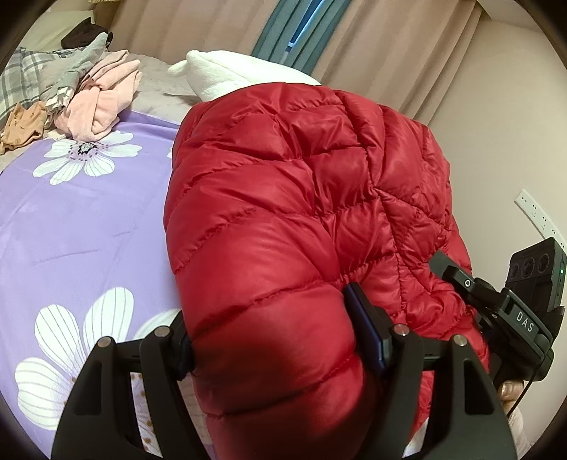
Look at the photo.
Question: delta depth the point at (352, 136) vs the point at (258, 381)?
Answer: about 55 millimetres

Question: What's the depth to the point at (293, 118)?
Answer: about 114 millimetres

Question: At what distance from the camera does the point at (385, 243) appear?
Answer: about 122 millimetres

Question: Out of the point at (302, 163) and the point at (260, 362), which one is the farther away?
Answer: the point at (302, 163)

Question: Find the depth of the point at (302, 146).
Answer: about 118 millimetres

